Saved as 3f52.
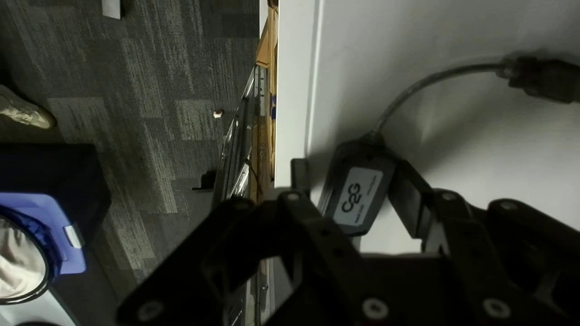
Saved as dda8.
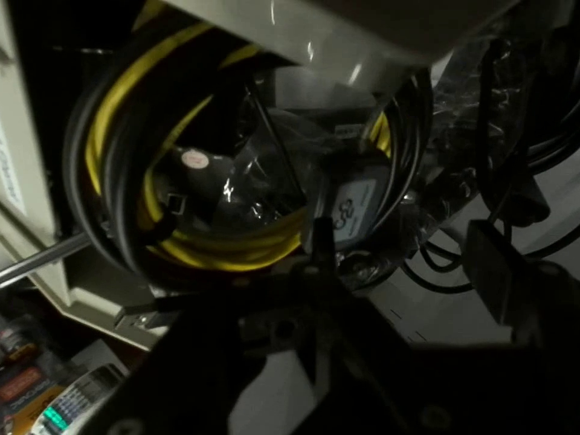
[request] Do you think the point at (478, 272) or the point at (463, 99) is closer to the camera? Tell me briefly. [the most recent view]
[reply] That would be the point at (478, 272).
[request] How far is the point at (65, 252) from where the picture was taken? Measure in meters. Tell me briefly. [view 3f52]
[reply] 1.51 meters from the camera.
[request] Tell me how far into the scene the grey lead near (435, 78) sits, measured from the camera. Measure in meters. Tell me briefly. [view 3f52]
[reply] 0.14 meters or so.
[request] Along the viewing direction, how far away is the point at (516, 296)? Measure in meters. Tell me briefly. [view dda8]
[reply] That's 0.12 meters.
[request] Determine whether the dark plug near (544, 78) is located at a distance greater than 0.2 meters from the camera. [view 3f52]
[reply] no
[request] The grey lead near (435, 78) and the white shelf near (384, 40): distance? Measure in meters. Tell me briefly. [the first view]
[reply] Straight line: 0.03 meters.
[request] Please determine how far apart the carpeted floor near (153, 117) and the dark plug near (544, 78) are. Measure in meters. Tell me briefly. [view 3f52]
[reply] Around 1.75 meters, point to point.
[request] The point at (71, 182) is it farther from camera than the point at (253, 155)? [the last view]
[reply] no
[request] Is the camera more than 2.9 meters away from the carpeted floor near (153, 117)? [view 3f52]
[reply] no
